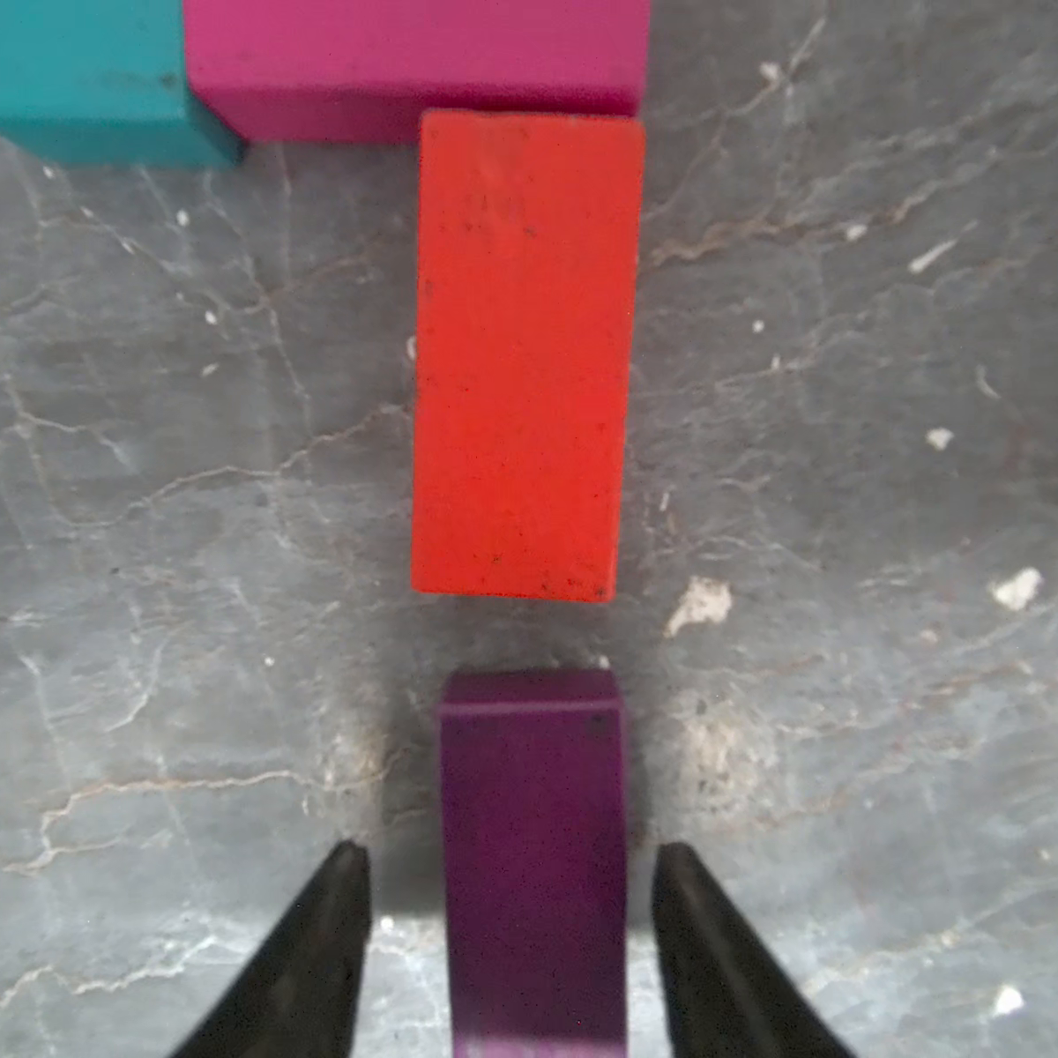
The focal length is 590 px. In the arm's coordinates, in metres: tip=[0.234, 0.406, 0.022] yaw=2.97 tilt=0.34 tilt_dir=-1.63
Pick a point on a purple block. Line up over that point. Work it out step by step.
Purple block: pixel (530, 825)
Spot straight below the gripper: (529, 868)
Error right in the picture ≈ 0.000 m
Error up in the picture ≈ 0.010 m
Picture right, in the arm's axes = (cos(yaw), sin(yaw)) = (cos(2.97), sin(2.97)) = (-0.985, 0.171)
Picture up, in the arm's axes = (-sin(yaw), cos(yaw)) = (-0.171, -0.985)
Move = error right * picture right + error up * picture up = 0.000 * (-0.985, 0.171) + 0.010 * (-0.171, -0.985) = (-0.002, -0.010) m
New position = tip + move = (0.234, 0.406) + (-0.002, -0.010) = (0.232, 0.396) m
Distance to move = sqrt((-0.002)^2 + (-0.010)^2) = 0.010 m
Lined up before moving (within 0.02 m)? 0.010 < 0.02, so yes
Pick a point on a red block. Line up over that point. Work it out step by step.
Red block: pixel (519, 358)
Spot straight below the gripper: (529, 868)
Error right in the picture ≈ -0.001 m
Error up in the picture ≈ 0.073 m
Picture right, in the arm's axes = (cos(yaw), sin(yaw)) = (cos(2.97), sin(2.97)) = (-0.985, 0.171)
Picture up, in the arm's axes = (-sin(yaw), cos(yaw)) = (-0.171, -0.985)
Move = error right * picture right + error up * picture up = -0.001 * (-0.985, 0.171) + 0.073 * (-0.171, -0.985) = (-0.011, -0.072) m
New position = tip + move = (0.234, 0.406) + (-0.011, -0.072) = (0.223, 0.334) m
Distance to move = sqrt((-0.011)^2 + (-0.072)^2) = 0.073 m
Lined up before moving (within 0.02 m)? 0.073 >= 0.02, so no
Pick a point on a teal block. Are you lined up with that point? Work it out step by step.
Teal block: pixel (88, 83)
Spot straight below the gripper: (529, 868)
Error right in the picture ≈ -0.058 m
Error up in the picture ≈ 0.106 m
Picture right, in the arm's axes = (cos(yaw), sin(yaw)) = (cos(2.97), sin(2.97)) = (-0.985, 0.171)
Picture up, in the arm's axes = (-sin(yaw), cos(yaw)) = (-0.171, -0.985)
Move = error right * picture right + error up * picture up = -0.058 * (-0.985, 0.171) + 0.106 * (-0.171, -0.985) = (0.039, -0.114) m
New position = tip + move = (0.234, 0.406) + (0.039, -0.114) = (0.273, 0.292) m
Distance to move = sqrt(0.039^2 + (-0.114)^2) = 0.120 m
Lined up (within 0.02 m)? 0.120 >= 0.02, so no
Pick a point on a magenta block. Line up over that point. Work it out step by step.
Magenta block: pixel (412, 64)
Spot straight below the gripper: (529, 868)
Error right in the picture ≈ -0.014 m
Error up in the picture ≈ 0.107 m
Picture right, in the arm's axes = (cos(yaw), sin(yaw)) = (cos(2.97), sin(2.97)) = (-0.985, 0.171)
Picture up, in the arm's axes = (-sin(yaw), cos(yaw)) = (-0.171, -0.985)
Move = error right * picture right + error up * picture up = -0.014 * (-0.985, 0.171) + 0.107 * (-0.171, -0.985) = (-0.005, -0.108) m
New position = tip + move = (0.234, 0.406) + (-0.005, -0.108) = (0.229, 0.298) m
Distance to move = sqrt((-0.005)^2 + (-0.108)^2) = 0.108 m
Lined up before moving (within 0.02 m)? 0.108 >= 0.02, so no
